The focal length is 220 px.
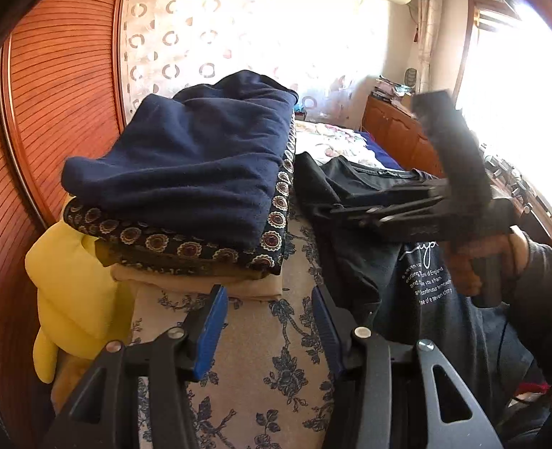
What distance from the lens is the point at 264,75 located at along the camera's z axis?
0.262 meters

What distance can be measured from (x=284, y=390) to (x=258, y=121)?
0.725ft

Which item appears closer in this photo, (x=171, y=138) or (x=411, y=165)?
(x=171, y=138)

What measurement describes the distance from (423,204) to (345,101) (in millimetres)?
2156

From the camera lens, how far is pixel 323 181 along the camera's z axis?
25.0 centimetres

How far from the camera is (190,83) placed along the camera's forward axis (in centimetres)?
148.4

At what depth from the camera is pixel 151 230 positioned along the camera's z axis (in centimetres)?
12.7

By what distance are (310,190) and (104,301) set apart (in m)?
0.301

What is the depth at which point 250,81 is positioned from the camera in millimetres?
249

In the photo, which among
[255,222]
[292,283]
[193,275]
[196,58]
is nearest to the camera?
[255,222]

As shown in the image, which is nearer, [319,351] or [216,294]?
[216,294]

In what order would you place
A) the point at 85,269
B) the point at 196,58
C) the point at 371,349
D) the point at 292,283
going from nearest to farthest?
the point at 371,349 < the point at 292,283 < the point at 85,269 < the point at 196,58

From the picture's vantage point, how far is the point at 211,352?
7.6 cm

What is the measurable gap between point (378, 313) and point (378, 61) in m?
2.375

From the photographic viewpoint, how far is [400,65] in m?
1.574

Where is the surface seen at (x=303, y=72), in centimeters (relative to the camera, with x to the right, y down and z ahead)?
(24.8, -135.0, 160.8)

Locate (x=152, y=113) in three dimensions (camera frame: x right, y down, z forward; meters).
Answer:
(-0.113, -0.104, 0.161)

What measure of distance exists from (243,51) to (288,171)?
1838mm

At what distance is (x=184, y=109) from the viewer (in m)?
0.198

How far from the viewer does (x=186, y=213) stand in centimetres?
12.0

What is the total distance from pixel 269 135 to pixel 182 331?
16.0 cm

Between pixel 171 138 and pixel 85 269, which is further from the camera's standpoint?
pixel 85 269

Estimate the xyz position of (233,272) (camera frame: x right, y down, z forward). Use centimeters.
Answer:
(-3.1, 3.5, 15.5)
